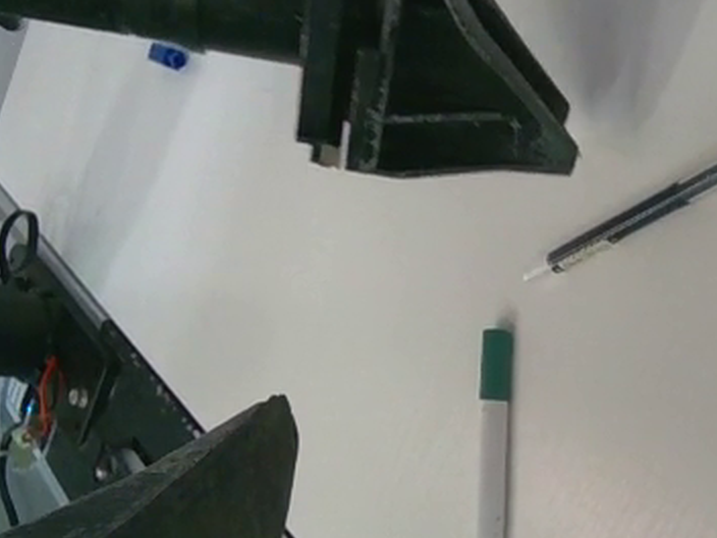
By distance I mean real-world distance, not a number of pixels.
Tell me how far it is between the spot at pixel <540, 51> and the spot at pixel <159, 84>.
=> 33.9 cm.
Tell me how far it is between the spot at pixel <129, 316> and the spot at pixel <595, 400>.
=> 38.2 cm.
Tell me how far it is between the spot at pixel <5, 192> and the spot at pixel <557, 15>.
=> 58.8 cm.
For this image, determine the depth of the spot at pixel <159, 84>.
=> 65.1 cm.
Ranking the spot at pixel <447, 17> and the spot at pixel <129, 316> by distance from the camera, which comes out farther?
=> The spot at pixel <129, 316>.
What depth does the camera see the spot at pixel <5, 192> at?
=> 83.2 cm.
